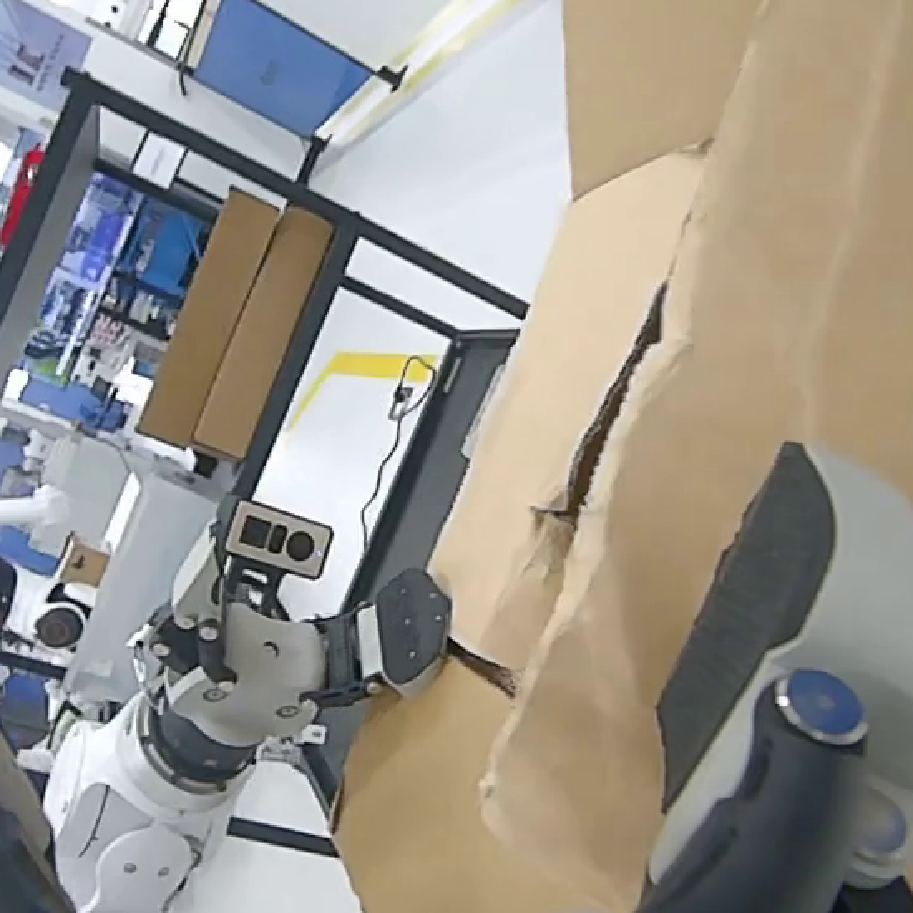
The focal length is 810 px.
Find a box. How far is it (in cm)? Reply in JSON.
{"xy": [243, 233], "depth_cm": 90.5}
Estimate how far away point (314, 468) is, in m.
2.613
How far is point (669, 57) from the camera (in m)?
0.340
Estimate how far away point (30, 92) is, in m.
3.329
